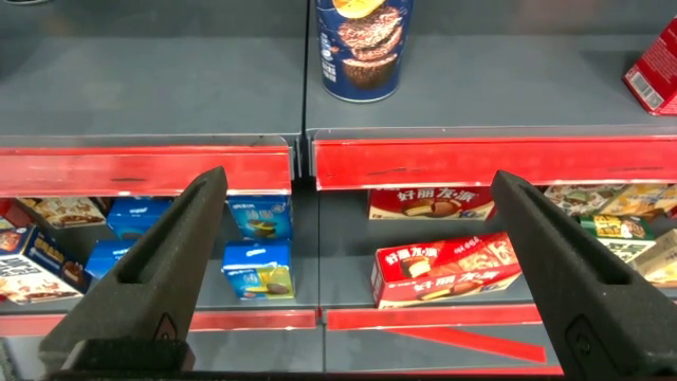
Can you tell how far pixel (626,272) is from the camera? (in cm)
8.0 centimeters
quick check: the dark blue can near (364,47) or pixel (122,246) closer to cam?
the dark blue can near (364,47)
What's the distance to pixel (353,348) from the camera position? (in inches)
25.0 inches
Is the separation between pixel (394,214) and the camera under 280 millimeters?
no
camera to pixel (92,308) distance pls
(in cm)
7.0 centimeters
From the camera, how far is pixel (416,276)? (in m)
0.489 meters
